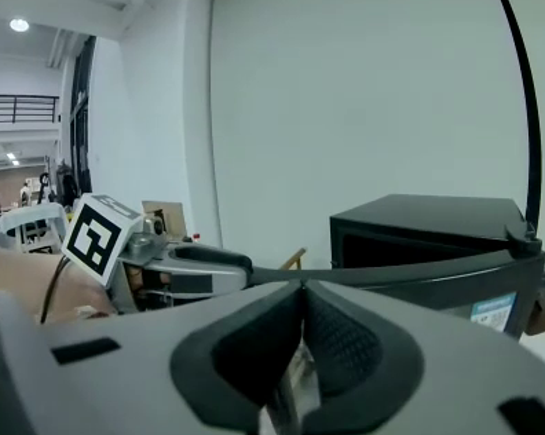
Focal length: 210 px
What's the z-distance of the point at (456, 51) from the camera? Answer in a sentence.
Looking through the camera, the point at (456, 51) is about 50.1 centimeters away.
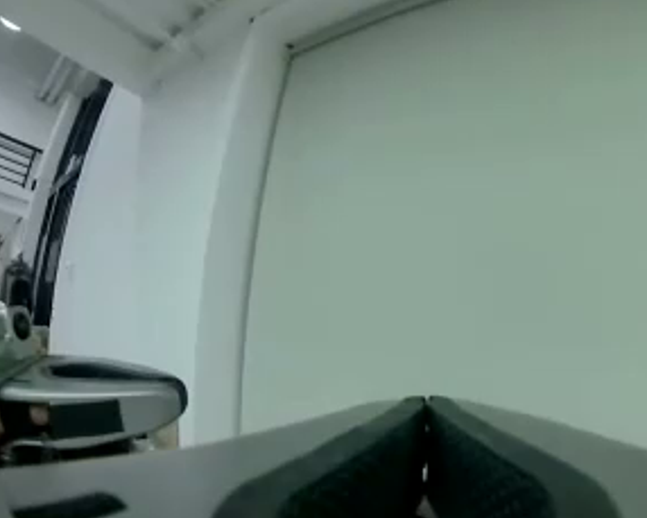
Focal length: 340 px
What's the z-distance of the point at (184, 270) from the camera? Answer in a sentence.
Looking through the camera, the point at (184, 270) is about 137.7 centimeters away.
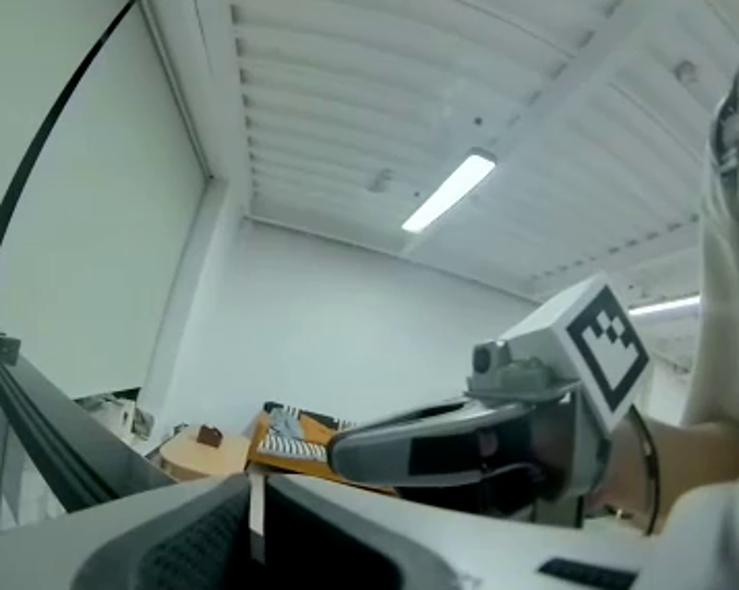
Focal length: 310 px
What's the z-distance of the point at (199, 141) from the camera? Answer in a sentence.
Looking through the camera, the point at (199, 141) is about 207.8 centimeters away.
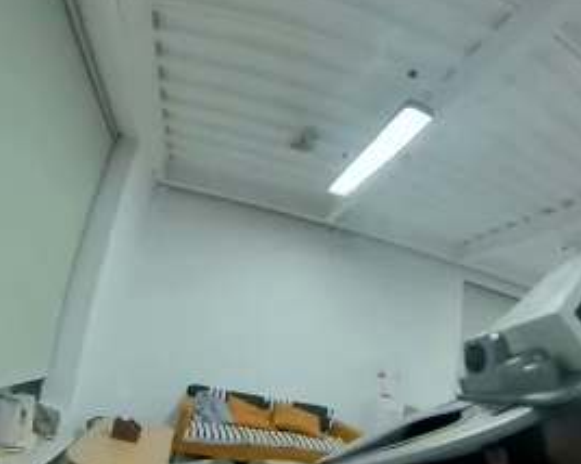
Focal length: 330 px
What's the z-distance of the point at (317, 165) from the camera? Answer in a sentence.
Looking through the camera, the point at (317, 165) is about 331.2 centimeters away.
